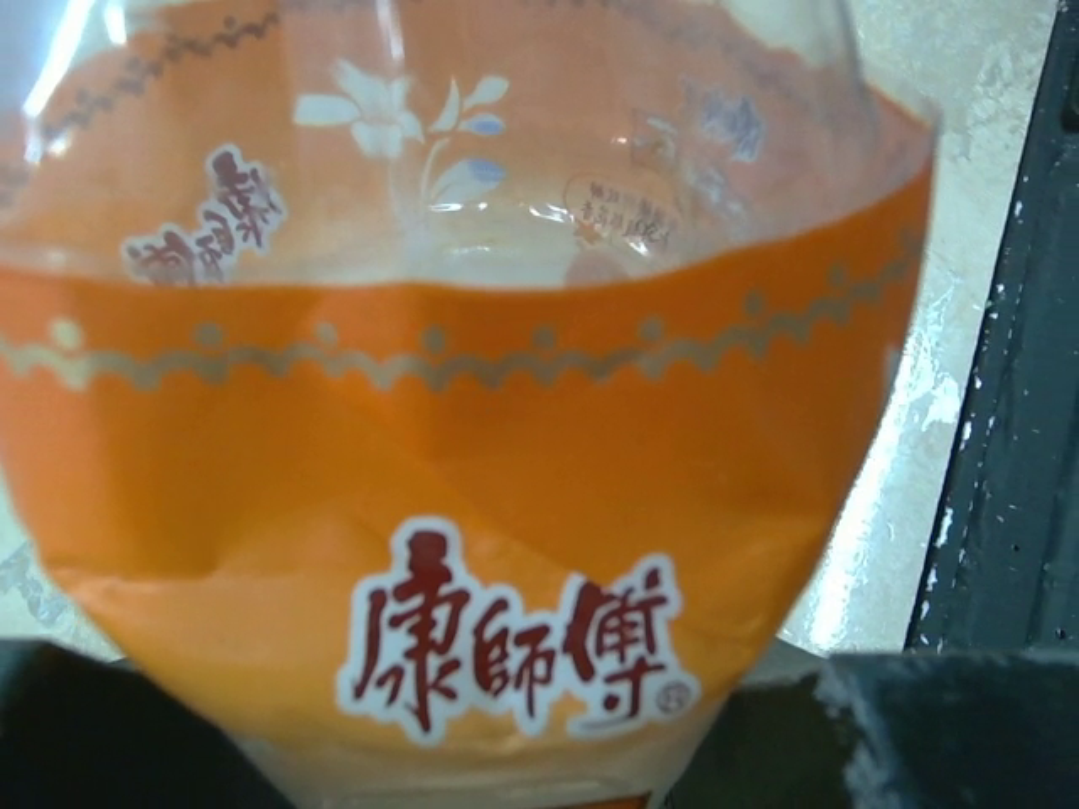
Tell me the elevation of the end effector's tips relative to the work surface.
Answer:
The tips are 17.3cm up.
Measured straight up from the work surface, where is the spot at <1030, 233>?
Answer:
It's 0.0cm up.
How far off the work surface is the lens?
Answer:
It's 31.8cm up.
